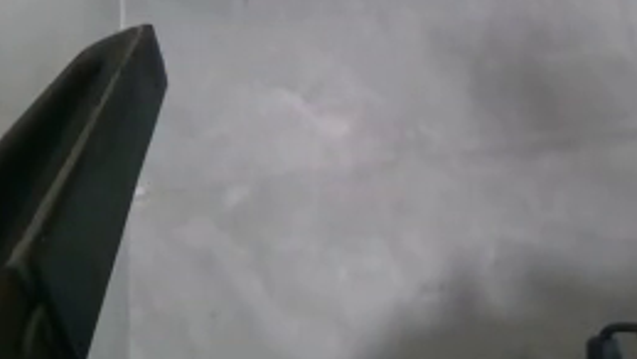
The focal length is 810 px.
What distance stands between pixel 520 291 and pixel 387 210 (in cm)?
14.7

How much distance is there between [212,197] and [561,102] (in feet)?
1.184

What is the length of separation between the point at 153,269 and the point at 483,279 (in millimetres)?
309

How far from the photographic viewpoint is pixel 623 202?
0.774 metres

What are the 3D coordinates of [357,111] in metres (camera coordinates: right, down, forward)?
(0.041, -0.069, 0.813)

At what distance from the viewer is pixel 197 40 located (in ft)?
2.739

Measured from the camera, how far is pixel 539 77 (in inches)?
31.74

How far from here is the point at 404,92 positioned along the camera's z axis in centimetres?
81.4

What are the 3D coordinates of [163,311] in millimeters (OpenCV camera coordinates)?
(-139, 118, 779)

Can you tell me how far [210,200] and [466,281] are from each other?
25.7cm

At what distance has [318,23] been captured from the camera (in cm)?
83.2

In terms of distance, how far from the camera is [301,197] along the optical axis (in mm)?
797

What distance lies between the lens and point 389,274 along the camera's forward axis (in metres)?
0.775

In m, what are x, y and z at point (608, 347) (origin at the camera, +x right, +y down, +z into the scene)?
(0.204, 0.118, 0.563)

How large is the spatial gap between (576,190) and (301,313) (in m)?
0.291

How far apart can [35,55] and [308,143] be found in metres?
0.270

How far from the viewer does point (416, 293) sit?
2.526ft

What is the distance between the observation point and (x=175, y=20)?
837 millimetres
